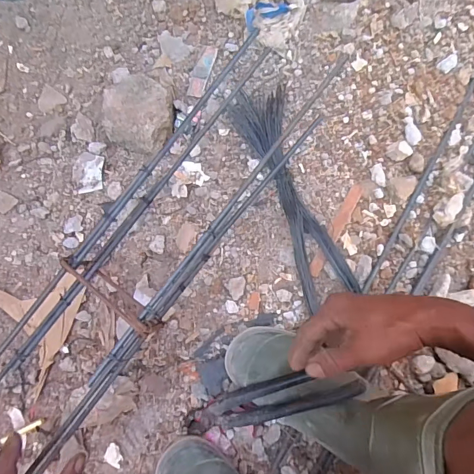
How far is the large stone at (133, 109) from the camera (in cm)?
56.7
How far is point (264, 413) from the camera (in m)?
0.452
